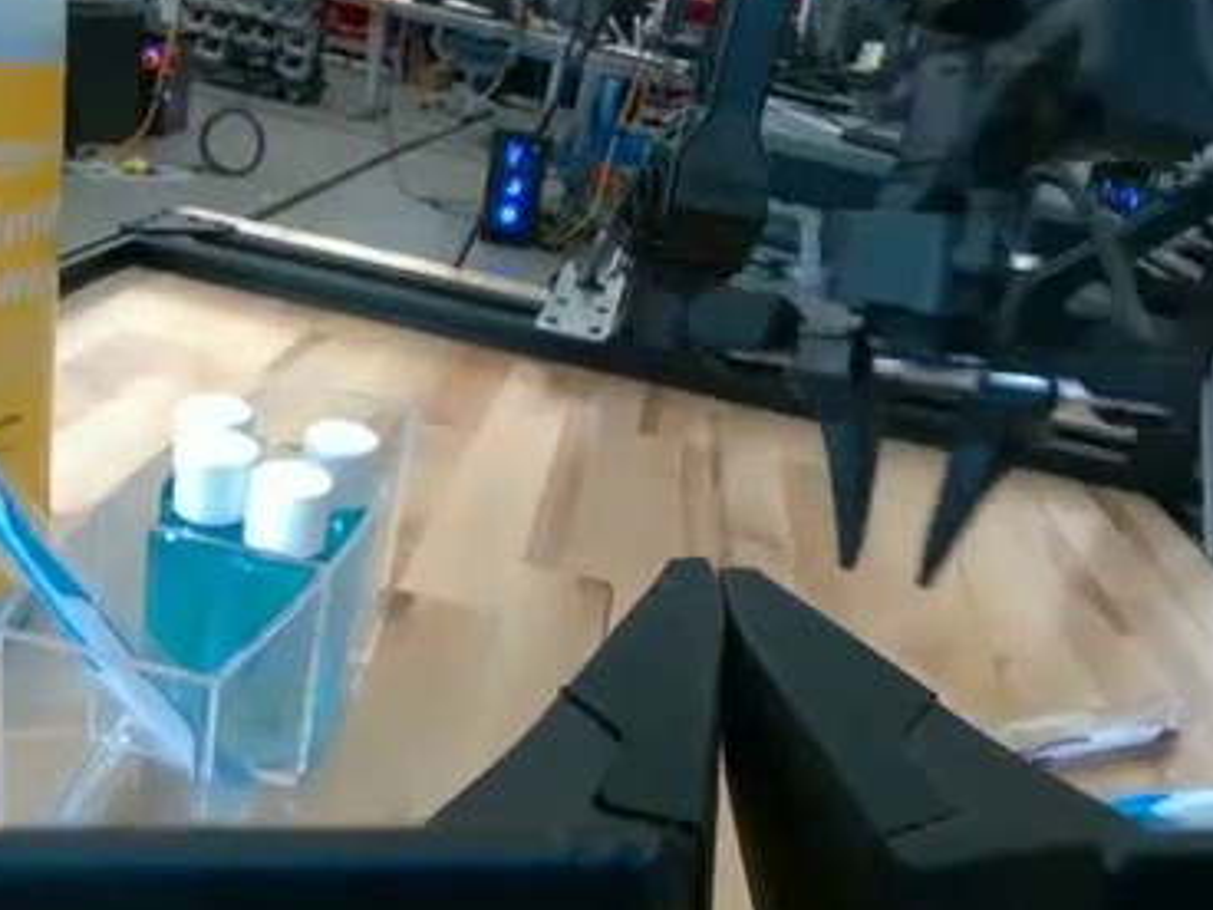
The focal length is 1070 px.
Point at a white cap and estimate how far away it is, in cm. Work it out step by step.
Location: (291, 483)
Opposite edges: (282, 551), (295, 459)
Span in pixels = sqrt((295 - 282)^2 + (551 - 459)^2) = 93 px
Physical span ≈ 2.5 cm
Depth = focal length * physical span / span in pixels = 1070 * 2.5 / 93 = 28.8 cm
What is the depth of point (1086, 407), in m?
0.76
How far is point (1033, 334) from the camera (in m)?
0.38
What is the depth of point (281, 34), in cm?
422.8
